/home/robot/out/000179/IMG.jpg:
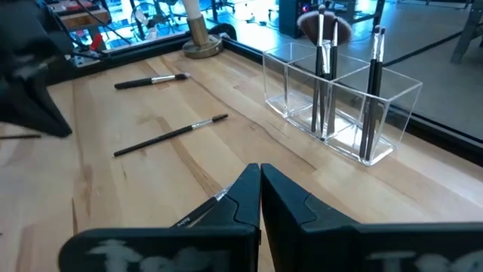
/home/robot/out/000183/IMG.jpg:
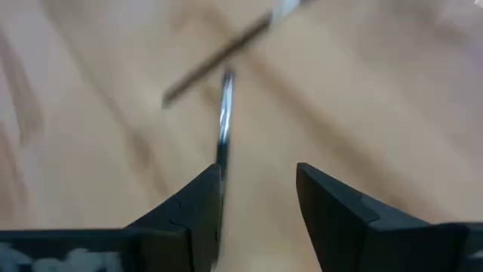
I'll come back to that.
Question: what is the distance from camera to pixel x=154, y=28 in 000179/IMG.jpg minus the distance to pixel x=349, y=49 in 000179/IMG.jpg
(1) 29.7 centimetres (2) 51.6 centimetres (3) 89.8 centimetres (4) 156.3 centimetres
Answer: 2

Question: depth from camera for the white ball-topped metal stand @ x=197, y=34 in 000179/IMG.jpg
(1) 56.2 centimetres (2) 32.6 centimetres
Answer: 1

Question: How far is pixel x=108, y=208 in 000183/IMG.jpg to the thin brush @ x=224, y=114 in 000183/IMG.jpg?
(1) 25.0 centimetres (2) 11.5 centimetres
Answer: 2

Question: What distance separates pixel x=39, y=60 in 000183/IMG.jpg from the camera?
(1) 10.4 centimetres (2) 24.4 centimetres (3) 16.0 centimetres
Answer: 2

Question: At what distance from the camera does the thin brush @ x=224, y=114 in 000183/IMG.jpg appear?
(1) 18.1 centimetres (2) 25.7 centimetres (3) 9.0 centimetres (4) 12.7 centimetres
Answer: 1

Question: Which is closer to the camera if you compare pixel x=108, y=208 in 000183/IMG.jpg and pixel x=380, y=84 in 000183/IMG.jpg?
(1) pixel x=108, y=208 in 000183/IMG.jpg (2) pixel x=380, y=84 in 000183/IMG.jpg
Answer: 2

